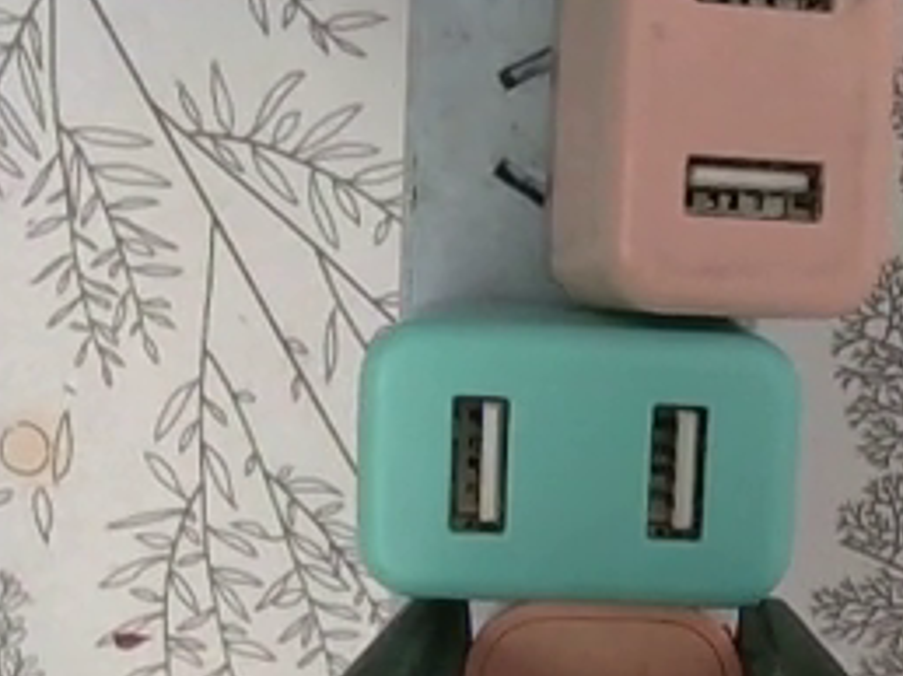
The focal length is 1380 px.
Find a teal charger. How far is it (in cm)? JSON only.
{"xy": [561, 453], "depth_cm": 12.7}
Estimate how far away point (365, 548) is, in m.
0.13
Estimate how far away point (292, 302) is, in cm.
19.3
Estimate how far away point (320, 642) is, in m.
0.20
